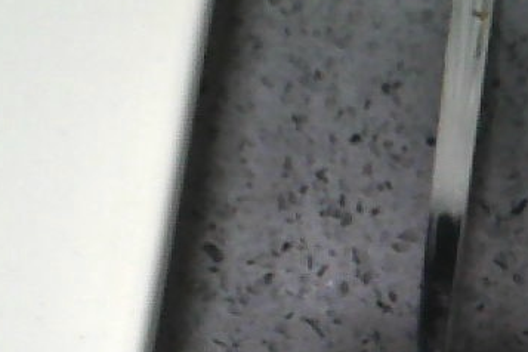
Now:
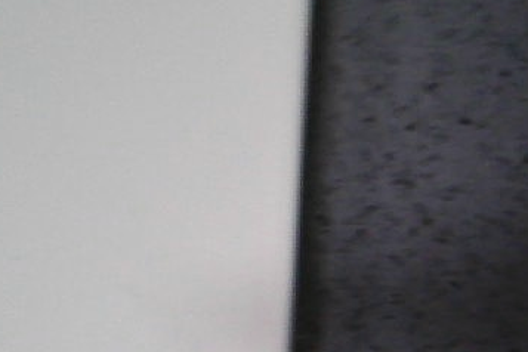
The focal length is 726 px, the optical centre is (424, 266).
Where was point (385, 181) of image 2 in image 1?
[310, 209]
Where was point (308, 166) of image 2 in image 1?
[201, 172]
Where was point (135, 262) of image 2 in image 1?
out of view
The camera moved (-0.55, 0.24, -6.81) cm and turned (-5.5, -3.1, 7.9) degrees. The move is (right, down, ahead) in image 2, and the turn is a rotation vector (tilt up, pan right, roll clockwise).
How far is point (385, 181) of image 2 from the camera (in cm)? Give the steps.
Same point in image 1: (310, 209)
Lens distortion: small
Without the rotation = (310, 209) rotated by (5.5, 3.1, -7.9) degrees = (337, 153)
Parallax in x = 337 - 385 = -48 px
Pixels from centre = 337 - 424 = -87 px
Depth = (focal length * move right - pixels from centre * move ahead) / parallax = (726 * (-0.55) - (-87) * (-6.81)) / (-48) = (-399.3 - 592.47) / (-48) = -991.77 / (-48) = 20.7 cm
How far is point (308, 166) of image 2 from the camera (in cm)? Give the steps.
Same point in image 1: (201, 172)
Lens distortion: small
Without the rotation = (201, 172) rotated by (5.5, 3.1, -7.9) degrees = (225, 131)
Parallax in x = 225 - 308 = -83 px
Pixels from centre = 225 - 424 = -199 px
Depth = (focal length * move right - pixels from centre * move ahead) / parallax = (726 * (-0.55) - (-199) * (-6.81)) / (-83) = (-399.3 - 1355.19) / (-83) = -1754.49 / (-83) = 21.1 cm
